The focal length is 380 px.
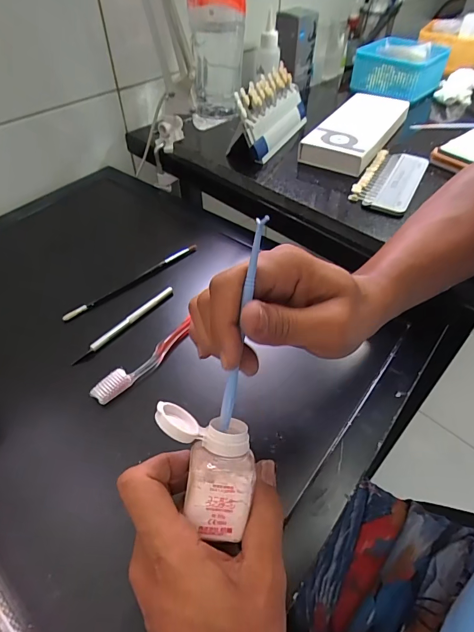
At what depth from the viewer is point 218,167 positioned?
0.527 metres

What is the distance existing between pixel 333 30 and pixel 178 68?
0.425 m

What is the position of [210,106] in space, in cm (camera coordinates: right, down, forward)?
(-4.4, -34.9, 63.1)

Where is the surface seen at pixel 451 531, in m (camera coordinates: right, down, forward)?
(0.233, 0.234, 0.412)

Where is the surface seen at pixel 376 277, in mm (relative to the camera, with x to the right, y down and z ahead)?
(105, -29, 284)

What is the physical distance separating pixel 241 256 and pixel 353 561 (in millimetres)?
376

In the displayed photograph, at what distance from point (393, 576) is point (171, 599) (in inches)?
10.61

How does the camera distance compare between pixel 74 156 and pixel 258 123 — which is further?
pixel 74 156

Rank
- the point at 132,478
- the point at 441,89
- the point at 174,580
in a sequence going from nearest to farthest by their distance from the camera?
the point at 174,580 < the point at 132,478 < the point at 441,89

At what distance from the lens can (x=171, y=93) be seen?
533mm

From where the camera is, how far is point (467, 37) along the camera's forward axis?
71.0 cm

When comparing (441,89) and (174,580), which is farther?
(441,89)

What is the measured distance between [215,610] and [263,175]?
0.457 meters

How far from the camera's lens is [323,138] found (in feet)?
1.698

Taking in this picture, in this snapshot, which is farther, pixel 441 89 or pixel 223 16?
pixel 441 89

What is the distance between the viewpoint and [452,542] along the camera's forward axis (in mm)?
401

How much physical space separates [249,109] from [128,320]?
0.318 metres

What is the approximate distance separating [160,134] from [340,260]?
0.339 meters

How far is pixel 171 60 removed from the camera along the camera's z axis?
0.497 metres

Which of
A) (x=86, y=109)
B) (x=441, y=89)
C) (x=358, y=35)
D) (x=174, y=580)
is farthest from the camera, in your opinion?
(x=358, y=35)

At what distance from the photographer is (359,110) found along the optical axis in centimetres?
59.8

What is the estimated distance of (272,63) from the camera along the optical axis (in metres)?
0.692

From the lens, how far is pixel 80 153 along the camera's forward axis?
64.7 centimetres
